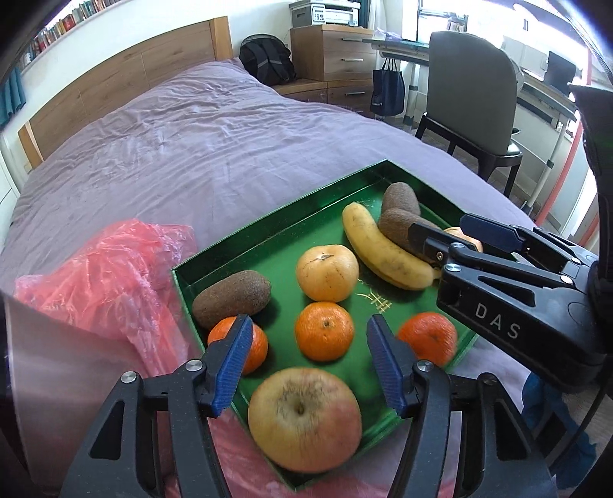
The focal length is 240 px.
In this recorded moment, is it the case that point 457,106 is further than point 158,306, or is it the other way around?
point 457,106

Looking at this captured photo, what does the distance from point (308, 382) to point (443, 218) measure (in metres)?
0.24

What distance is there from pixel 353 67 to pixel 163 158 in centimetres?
143.9

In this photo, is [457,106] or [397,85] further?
[397,85]

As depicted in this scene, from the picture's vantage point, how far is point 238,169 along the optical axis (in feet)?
1.11

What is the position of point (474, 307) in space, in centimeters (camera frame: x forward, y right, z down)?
(7.1, 6.2, 1.8)

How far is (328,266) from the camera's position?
0.600 feet

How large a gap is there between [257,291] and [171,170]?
0.34m

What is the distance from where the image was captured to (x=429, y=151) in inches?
15.00

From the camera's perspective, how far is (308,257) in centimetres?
18.9

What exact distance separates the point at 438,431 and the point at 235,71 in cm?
138.8

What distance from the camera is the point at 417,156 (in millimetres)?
358

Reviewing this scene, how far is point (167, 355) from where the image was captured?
0.519 ft

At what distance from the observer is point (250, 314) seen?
18.5 cm

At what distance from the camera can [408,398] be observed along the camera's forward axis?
6.3cm

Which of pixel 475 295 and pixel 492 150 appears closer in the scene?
pixel 475 295

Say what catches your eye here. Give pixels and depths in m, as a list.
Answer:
- green tray [268,226]: 0.244 m

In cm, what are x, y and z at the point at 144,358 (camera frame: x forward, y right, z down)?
(14.8, -13.4, 8.2)
